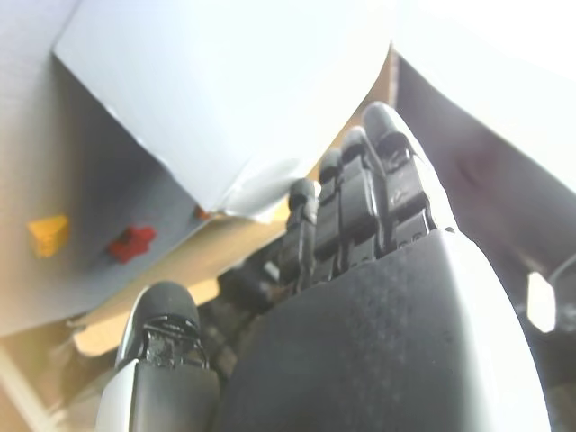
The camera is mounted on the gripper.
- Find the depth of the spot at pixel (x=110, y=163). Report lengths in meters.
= 0.30
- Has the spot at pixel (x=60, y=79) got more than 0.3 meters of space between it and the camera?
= no
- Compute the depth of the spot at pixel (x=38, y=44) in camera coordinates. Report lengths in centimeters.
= 19
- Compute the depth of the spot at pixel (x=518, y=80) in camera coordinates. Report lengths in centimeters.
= 37
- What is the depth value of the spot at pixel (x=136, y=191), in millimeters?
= 354
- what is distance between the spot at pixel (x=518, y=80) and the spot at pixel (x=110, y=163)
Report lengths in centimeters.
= 48
